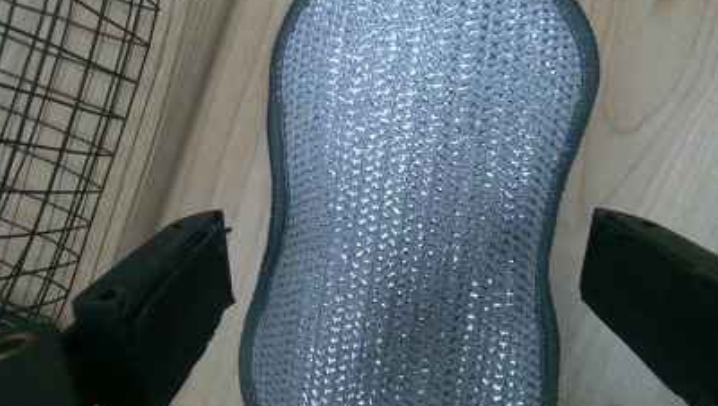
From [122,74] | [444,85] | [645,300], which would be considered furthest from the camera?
[122,74]

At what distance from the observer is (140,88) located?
5.69 inches

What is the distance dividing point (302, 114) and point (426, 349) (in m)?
0.081

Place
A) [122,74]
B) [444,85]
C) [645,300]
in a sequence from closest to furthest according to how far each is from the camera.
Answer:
1. [645,300]
2. [444,85]
3. [122,74]

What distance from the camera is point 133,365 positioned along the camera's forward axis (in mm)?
59

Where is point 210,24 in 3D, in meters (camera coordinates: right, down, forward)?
(-0.054, -0.065, 0.141)

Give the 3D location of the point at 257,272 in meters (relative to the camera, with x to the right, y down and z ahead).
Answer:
(-0.037, 0.025, 0.144)

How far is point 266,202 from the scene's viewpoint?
0.466ft

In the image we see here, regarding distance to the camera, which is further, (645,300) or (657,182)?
(657,182)

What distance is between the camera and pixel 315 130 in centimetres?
11.9

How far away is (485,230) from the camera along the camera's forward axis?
4.48 inches

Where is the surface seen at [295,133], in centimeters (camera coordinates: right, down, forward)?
(-2.0, -2.1, 12.1)

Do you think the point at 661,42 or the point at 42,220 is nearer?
the point at 661,42

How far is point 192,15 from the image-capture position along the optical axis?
142mm

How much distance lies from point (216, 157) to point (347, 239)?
6.1cm

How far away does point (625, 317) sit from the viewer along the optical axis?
0.263 ft

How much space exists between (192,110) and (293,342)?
90 mm

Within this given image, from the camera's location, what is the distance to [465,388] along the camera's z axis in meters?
0.116

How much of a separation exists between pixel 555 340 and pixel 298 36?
0.395ft

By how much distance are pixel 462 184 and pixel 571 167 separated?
0.041 metres

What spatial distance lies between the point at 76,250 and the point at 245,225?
0.224ft

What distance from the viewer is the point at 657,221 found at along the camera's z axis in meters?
0.122

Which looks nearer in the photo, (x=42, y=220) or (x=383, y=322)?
(x=383, y=322)
